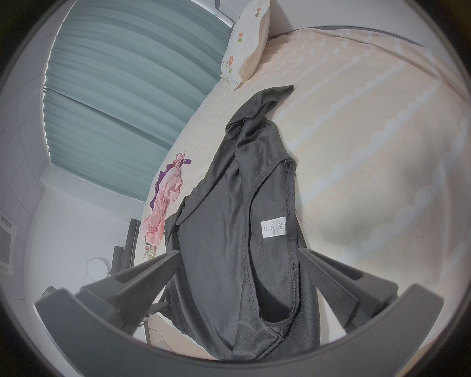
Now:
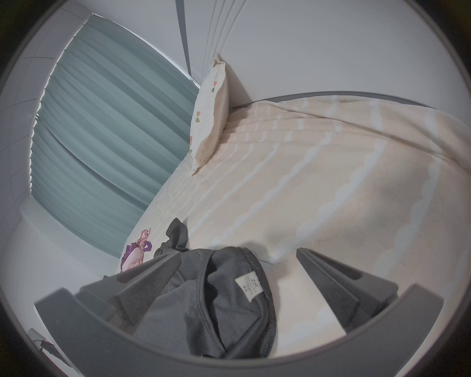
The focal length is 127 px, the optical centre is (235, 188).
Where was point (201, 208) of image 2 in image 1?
hidden
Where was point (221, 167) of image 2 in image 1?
[270, 76]
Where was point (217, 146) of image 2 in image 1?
[259, 66]
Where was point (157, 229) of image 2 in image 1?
[194, 146]
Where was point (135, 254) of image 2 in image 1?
[172, 171]
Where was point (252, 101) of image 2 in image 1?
[293, 30]
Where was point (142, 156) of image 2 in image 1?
[166, 95]
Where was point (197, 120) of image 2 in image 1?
[240, 40]
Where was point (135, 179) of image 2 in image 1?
[159, 119]
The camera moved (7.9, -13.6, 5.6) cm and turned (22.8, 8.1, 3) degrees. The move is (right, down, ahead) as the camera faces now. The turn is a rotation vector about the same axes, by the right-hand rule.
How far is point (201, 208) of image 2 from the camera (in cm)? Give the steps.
In image 1: hidden, so can't triangulate
Estimated depth ≈ 30.3 cm
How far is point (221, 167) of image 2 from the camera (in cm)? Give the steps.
In image 1: (270, 76)
Lens distortion: too large to triangulate
Estimated depth ≈ 35.9 cm
